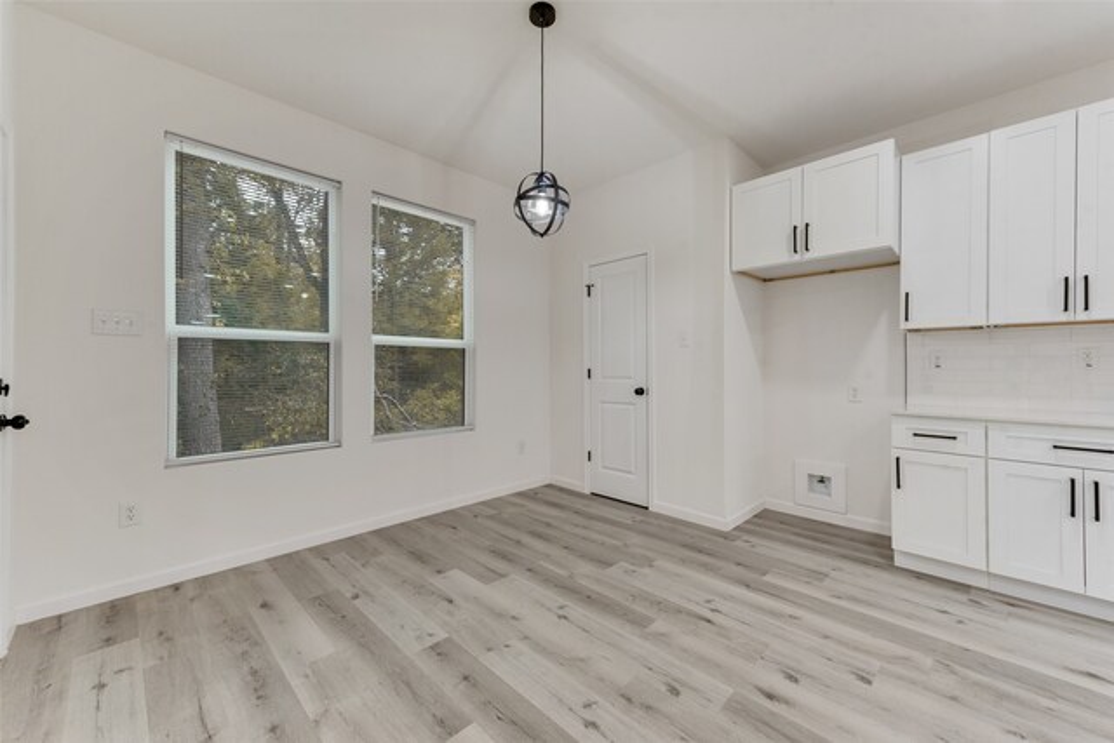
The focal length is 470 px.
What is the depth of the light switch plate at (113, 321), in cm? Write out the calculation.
Edges: (91, 322), (142, 323)
Actual size: about 25.8 cm
Size in pixels = sqrt((142 - 91)^2 + (323 - 322)^2) = 51 px
Depth = focal length * actual size / size in pixels = 470 * 25.8 / 51 = 237.8 cm
